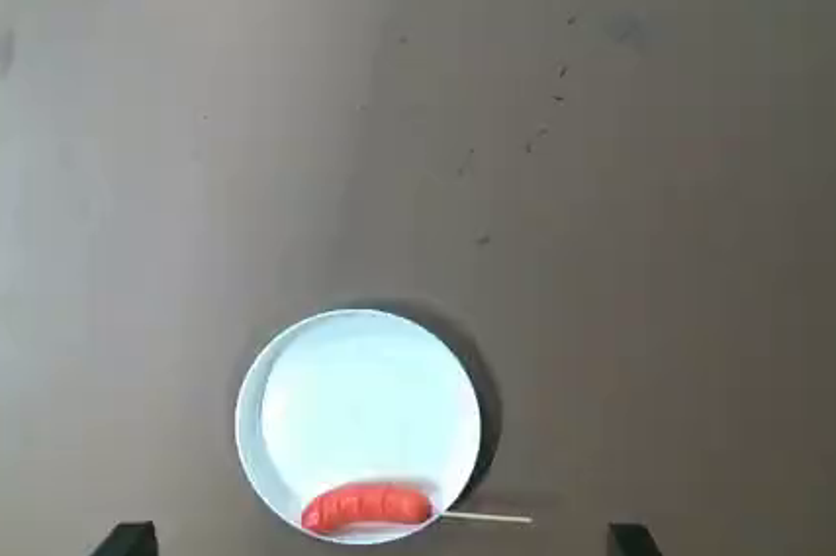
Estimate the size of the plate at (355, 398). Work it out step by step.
Physical span ≈ 18.4 cm
Opposite edges: (235, 426), (480, 426)
Apparent span = 480 - 235 = 245 px
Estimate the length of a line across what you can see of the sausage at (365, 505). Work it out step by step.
Physical span ≈ 9.3 cm
Opposite edges: (305, 512), (427, 499)
Apparent span = √((427 - 305)² + (512 - 499)²) = 123 px
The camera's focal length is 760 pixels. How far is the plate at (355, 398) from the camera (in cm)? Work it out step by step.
Depth = focal length × physical span / apparent span = 760 × 18.4 / 245 = 57.1 cm
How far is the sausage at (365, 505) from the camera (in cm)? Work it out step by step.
Depth = focal length × physical span / apparent span = 760 × 9.3 / 123 = 57.5 cm
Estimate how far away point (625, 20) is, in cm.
54.5
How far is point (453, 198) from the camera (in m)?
0.563
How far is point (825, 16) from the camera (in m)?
0.543
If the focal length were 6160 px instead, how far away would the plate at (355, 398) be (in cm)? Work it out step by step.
Depth = focal length × physical span / apparent span = 6160 × 18.4 / 245 = 462.6 cm
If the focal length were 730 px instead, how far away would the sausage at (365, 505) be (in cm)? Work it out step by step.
Depth = focal length × physical span / apparent span = 730 × 9.3 / 123 = 55.2 cm
